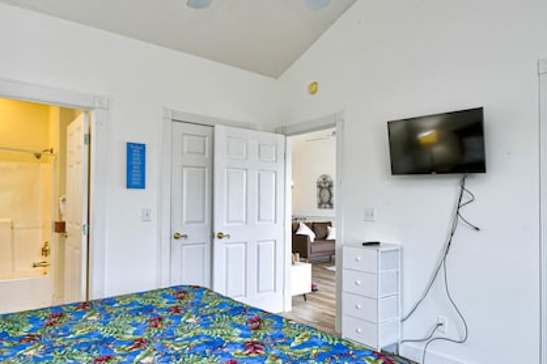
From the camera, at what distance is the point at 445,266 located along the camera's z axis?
2.76 meters

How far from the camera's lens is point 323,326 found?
3.72 meters

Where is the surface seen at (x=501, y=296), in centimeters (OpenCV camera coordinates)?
(152, 76, 245)

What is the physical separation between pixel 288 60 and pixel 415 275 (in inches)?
99.9

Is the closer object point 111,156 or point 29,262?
point 111,156

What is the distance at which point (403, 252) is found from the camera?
303 centimetres

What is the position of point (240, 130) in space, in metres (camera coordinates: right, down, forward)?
(-0.32, -0.51, 3.83)

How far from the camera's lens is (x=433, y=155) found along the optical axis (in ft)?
8.95

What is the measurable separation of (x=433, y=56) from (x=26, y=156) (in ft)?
14.7

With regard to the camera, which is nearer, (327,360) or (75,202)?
(327,360)

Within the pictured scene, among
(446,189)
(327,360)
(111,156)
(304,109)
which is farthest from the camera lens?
(304,109)

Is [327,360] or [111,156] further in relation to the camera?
[111,156]

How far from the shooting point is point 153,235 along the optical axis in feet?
11.3

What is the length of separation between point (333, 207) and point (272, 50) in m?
4.80

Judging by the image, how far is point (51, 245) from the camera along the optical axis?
4463 millimetres

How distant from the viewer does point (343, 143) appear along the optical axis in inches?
140

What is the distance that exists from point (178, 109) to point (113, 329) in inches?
94.8

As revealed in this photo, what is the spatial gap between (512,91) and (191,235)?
293 cm

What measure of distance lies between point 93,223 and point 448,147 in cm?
277

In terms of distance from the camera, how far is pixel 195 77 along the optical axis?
149 inches

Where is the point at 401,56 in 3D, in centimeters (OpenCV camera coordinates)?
(106, -103, 310)

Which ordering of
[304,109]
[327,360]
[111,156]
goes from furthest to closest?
[304,109] > [111,156] > [327,360]

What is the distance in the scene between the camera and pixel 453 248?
271 cm
